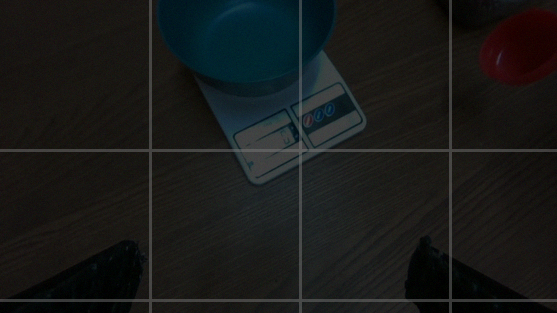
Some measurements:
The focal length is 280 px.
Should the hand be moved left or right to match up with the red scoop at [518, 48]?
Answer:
right
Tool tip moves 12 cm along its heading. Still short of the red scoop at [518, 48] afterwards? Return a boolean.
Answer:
true
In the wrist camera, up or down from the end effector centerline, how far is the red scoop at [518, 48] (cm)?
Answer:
up: 4.8 cm
